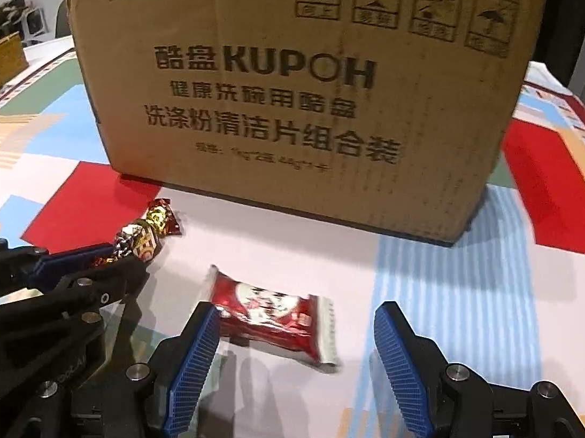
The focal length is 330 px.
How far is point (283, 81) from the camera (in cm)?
12.7
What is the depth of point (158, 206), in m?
0.177
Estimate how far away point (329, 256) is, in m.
0.171
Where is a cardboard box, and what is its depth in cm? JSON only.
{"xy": [332, 66], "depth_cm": 11.7}
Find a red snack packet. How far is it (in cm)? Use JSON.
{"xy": [299, 324], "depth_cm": 12.9}
